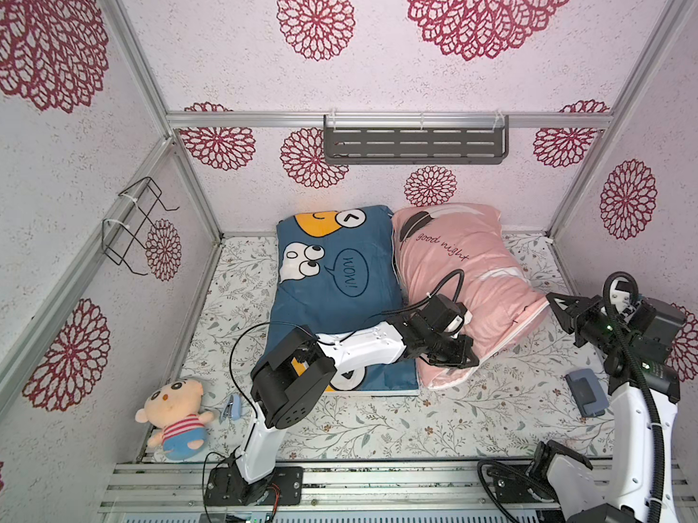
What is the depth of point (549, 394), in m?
0.888
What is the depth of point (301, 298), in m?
0.983
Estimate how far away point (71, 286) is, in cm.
63.5
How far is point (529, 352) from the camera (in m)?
0.959
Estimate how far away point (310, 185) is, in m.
1.142
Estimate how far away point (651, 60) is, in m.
0.823
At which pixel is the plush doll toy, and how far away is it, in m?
(174, 407), 0.780 m
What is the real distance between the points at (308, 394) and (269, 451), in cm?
19.7
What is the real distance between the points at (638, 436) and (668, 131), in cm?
71.2
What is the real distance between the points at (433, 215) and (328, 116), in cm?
42.7
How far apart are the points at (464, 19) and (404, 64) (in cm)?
15.6
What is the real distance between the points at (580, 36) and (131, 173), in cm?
109.2
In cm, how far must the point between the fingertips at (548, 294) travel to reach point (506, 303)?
9.1
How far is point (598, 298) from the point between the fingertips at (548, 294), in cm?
11.0
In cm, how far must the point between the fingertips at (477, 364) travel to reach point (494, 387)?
12.5
